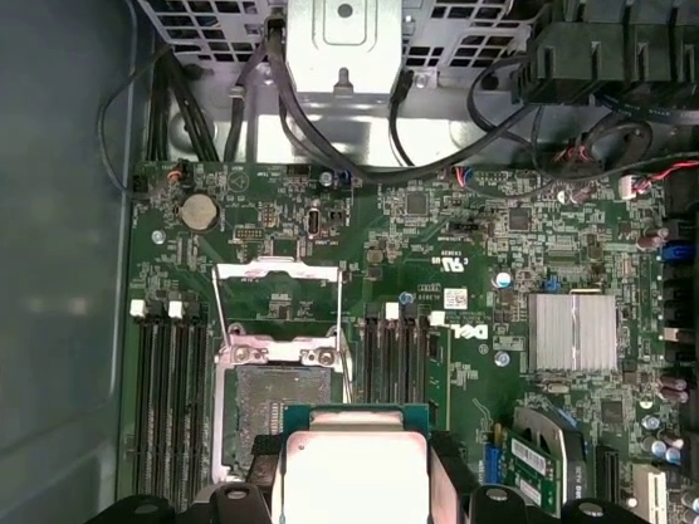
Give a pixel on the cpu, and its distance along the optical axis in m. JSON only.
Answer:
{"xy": [355, 485], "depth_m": 0.146}

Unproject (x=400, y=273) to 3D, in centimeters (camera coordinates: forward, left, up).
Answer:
(28.2, -2.8, -0.6)

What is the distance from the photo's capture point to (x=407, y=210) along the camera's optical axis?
0.285 metres

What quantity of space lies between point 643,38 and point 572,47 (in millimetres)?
31

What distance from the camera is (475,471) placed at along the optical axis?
0.277 metres

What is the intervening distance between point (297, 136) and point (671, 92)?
18.9cm

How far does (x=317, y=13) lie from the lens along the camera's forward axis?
20.6 centimetres

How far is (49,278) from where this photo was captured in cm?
20.2

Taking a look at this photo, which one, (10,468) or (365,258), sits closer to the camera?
(10,468)

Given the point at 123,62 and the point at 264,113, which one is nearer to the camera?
the point at 123,62

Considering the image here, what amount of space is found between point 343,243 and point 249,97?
10.9 cm

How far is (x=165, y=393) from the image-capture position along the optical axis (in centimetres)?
26.9

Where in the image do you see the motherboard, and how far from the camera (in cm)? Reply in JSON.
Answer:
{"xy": [494, 223], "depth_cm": 28.6}

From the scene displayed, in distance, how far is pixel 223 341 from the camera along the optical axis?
274mm

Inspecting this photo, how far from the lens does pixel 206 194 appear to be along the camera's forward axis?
0.280 m

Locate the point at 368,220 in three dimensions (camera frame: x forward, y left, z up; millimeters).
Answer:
(284, -11, 24)

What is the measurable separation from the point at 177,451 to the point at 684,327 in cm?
28.4

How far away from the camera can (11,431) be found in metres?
0.181

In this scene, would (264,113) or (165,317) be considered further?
(264,113)
